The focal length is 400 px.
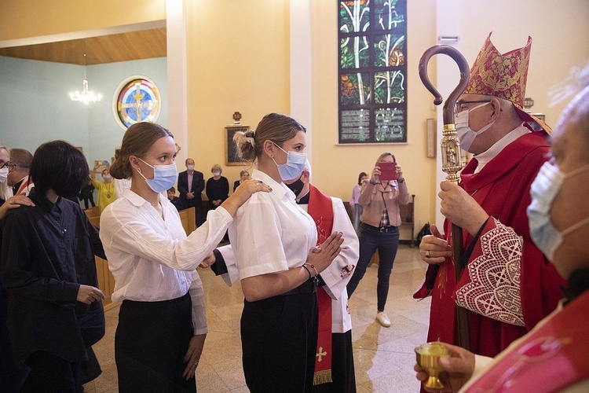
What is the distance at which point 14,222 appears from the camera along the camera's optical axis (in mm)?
1912

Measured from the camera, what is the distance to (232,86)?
9.38 metres

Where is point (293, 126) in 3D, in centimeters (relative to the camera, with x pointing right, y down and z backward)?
(-1, -31, -179)

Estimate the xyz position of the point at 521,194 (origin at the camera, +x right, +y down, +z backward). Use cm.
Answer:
(75, -1, -132)

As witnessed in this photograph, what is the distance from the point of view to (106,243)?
169 centimetres

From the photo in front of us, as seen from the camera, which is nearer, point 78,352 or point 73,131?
point 78,352

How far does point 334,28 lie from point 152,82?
7069 millimetres

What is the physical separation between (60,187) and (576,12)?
973 cm

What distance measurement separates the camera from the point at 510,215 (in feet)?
4.36

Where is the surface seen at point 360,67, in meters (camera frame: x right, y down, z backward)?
(1.43, -2.80, -8.74)

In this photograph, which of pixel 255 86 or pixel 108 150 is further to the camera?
pixel 108 150

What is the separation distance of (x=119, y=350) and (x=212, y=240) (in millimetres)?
603

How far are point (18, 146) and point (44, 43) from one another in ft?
10.8

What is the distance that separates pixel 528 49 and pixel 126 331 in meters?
2.04

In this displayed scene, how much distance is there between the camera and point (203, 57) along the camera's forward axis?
9.46 meters

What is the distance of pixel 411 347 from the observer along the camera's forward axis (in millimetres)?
3508

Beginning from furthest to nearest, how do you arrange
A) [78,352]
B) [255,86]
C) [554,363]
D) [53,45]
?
[53,45] → [255,86] → [78,352] → [554,363]

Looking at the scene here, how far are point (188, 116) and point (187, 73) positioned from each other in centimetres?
102

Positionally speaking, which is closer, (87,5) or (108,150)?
(87,5)

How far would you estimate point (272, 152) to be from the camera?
1758 mm

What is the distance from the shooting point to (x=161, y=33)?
1134 centimetres

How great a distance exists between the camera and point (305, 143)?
6.16 feet

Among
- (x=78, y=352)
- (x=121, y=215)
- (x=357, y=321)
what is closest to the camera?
(x=121, y=215)
